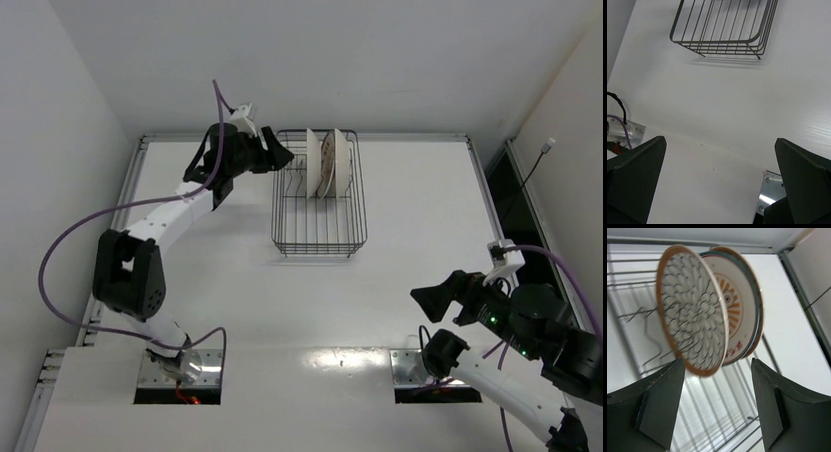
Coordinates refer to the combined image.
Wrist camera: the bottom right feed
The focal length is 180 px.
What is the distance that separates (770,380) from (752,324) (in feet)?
0.628

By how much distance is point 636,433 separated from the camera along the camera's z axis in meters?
0.070

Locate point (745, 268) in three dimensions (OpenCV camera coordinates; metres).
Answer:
(0.039, -0.106, 0.270)

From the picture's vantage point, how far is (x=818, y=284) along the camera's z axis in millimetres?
829

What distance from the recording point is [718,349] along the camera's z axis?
0.264 meters

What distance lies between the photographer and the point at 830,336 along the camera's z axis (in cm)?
84.4

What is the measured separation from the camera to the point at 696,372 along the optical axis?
322 mm

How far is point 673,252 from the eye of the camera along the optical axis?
0.277 metres

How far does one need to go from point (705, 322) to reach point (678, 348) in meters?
0.107

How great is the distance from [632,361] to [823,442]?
341mm

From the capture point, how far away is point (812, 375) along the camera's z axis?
61.1 centimetres

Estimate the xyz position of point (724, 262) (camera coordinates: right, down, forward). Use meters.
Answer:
(0.009, -0.123, 0.290)

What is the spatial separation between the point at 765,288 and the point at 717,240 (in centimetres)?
21.8

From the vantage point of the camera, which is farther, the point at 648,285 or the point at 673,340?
the point at 648,285

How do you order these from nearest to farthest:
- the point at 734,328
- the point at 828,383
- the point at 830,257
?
the point at 734,328
the point at 828,383
the point at 830,257

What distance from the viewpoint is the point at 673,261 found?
0.289 metres

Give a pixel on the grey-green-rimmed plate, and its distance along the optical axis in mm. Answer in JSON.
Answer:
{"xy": [745, 317], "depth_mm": 285}

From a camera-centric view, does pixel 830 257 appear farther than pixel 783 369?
Yes
